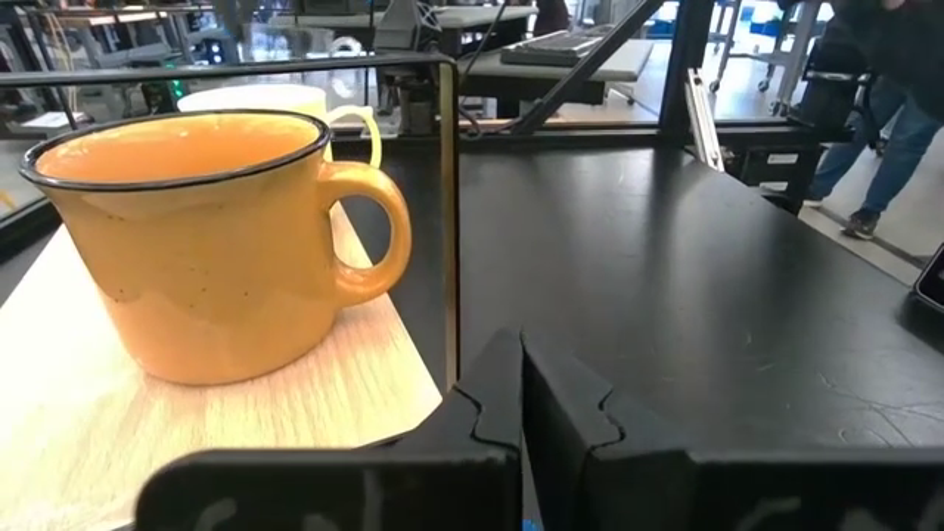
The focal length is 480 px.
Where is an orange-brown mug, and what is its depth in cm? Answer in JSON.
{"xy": [193, 238], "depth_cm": 17.2}
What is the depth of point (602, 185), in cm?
53.3
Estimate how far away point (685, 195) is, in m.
0.509
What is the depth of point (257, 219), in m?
0.182
